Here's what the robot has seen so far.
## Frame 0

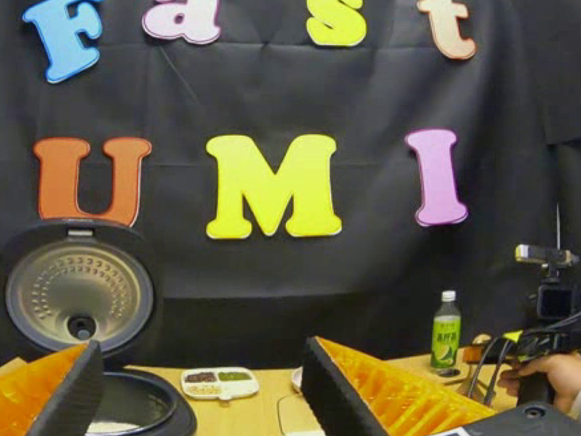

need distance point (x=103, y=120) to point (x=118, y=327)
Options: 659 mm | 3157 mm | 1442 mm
659 mm
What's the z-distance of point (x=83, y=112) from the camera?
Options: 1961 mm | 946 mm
946 mm
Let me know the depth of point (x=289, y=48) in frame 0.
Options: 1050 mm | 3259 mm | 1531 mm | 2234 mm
1050 mm
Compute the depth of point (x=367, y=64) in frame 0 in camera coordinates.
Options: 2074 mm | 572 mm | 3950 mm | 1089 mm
1089 mm
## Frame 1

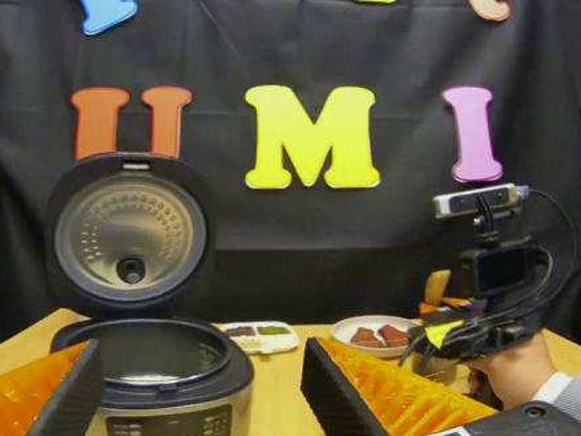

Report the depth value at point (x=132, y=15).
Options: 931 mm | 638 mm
931 mm
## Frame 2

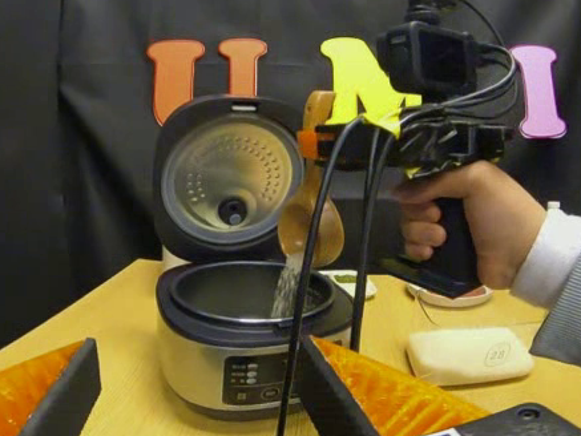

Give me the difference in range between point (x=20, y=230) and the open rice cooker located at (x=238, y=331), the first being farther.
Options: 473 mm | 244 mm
473 mm
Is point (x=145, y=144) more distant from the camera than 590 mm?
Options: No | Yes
Yes
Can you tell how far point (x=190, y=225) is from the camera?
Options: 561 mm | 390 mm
561 mm
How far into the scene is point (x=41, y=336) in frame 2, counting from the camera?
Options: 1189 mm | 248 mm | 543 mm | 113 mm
543 mm
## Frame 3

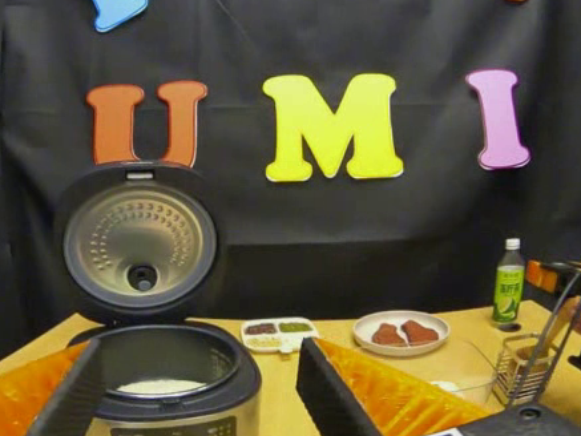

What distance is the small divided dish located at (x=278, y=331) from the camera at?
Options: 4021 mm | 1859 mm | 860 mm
860 mm
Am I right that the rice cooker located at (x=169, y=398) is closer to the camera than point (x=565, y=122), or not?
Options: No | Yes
Yes
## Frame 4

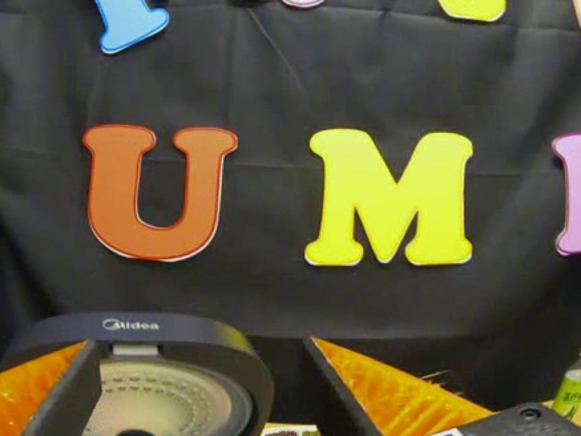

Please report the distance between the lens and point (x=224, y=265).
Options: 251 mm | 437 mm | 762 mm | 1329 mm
762 mm
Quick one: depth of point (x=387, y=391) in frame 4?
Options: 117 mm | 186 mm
117 mm
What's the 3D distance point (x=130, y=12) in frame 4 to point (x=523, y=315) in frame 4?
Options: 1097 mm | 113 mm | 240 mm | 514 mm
1097 mm
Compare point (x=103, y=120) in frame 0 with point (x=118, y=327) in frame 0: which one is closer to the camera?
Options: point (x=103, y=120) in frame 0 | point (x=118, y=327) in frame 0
point (x=118, y=327) in frame 0
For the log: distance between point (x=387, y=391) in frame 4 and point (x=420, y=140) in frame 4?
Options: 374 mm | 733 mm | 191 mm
733 mm
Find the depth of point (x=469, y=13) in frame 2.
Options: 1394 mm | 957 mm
957 mm
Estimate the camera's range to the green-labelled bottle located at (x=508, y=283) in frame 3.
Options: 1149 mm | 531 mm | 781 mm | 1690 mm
781 mm
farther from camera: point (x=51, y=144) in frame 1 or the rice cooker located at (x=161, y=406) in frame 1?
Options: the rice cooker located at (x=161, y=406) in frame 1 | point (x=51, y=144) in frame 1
point (x=51, y=144) in frame 1
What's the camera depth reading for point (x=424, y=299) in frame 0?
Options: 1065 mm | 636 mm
1065 mm
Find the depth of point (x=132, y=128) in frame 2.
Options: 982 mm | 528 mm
982 mm
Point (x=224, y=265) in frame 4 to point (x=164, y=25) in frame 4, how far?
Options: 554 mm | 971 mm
554 mm
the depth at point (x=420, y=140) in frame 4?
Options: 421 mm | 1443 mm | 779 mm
779 mm
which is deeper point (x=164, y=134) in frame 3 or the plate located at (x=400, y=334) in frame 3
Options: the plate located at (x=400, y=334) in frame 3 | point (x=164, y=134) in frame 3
point (x=164, y=134) in frame 3
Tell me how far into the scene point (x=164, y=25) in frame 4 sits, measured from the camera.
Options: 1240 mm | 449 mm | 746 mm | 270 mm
746 mm
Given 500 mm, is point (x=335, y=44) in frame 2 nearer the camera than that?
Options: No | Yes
No
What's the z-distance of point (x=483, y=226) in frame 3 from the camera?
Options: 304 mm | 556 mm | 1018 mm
1018 mm
